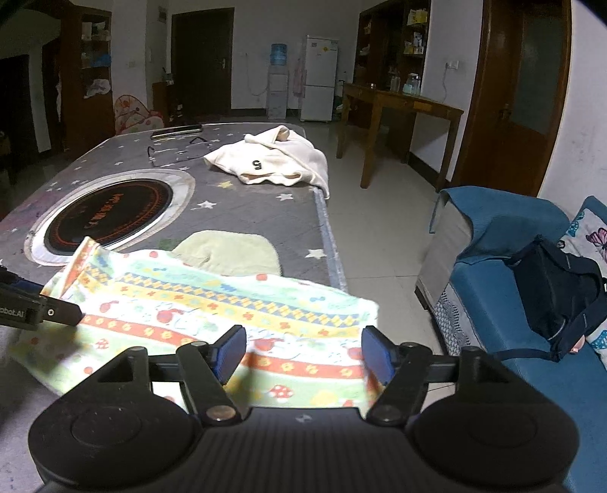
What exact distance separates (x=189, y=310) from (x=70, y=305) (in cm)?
10.4

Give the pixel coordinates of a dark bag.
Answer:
[558, 291]

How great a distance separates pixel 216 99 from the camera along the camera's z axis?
3959 mm

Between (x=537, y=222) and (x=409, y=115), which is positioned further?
(x=409, y=115)

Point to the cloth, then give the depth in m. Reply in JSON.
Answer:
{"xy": [235, 303], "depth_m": 0.211}

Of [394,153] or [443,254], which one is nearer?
[443,254]

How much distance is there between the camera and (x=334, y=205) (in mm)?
1867

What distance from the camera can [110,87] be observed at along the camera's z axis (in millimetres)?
2685

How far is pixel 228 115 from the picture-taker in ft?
13.637

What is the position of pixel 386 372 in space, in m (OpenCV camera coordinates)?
(0.033, 0.043, 0.102)

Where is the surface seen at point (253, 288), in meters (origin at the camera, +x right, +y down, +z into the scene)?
(-0.040, 0.021, 0.226)

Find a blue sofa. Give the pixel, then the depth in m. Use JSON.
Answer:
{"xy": [492, 288], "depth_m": 0.754}

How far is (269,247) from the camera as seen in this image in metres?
0.277

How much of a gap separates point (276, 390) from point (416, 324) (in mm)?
1055

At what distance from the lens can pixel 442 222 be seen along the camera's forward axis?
3.167 feet

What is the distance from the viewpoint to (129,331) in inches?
6.96

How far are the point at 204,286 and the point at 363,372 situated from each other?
14.0 centimetres

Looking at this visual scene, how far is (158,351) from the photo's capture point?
166 millimetres

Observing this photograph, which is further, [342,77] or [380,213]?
[342,77]

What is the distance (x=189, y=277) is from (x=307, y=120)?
446.9cm
